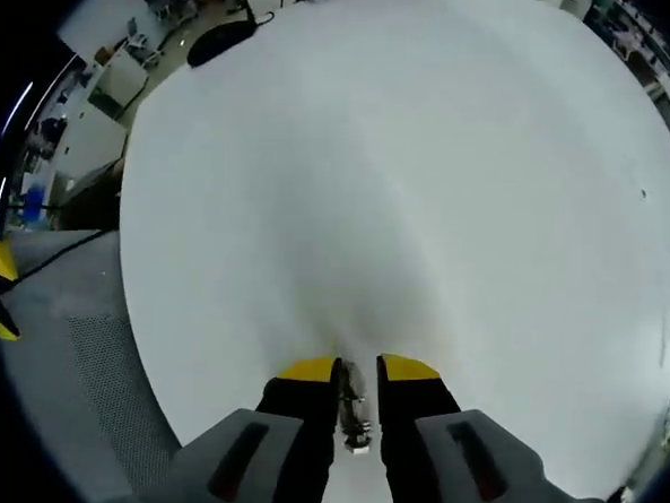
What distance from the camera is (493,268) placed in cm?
12.0

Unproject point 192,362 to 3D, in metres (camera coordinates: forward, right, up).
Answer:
(0.149, -0.113, -0.086)

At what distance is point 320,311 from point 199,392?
0.420ft

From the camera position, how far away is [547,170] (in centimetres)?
11.9

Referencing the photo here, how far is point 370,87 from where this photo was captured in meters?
0.156

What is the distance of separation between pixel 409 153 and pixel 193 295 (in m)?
0.183

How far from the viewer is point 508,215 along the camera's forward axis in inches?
4.81

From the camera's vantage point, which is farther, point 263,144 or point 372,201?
point 263,144

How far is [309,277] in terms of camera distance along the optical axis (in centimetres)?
14.1

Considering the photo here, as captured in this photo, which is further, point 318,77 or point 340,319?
point 318,77

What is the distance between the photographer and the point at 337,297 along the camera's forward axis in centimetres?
13.6

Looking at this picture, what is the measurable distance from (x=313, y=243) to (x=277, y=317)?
5.0 cm

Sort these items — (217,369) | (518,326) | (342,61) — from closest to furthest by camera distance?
(518,326), (217,369), (342,61)

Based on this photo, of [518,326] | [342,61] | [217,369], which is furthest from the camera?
[342,61]

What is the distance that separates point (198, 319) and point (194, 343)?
0.020 metres

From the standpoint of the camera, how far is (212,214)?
16.3 cm

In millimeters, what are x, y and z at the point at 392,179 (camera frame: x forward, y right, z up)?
(140, 35, 45)

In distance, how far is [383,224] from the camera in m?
0.137

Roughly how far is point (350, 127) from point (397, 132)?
33mm

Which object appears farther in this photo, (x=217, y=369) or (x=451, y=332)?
(x=217, y=369)

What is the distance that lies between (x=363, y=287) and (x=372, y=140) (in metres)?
0.096

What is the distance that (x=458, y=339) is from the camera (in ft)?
0.389

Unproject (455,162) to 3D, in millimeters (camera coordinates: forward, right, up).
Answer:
(134, 78, 59)
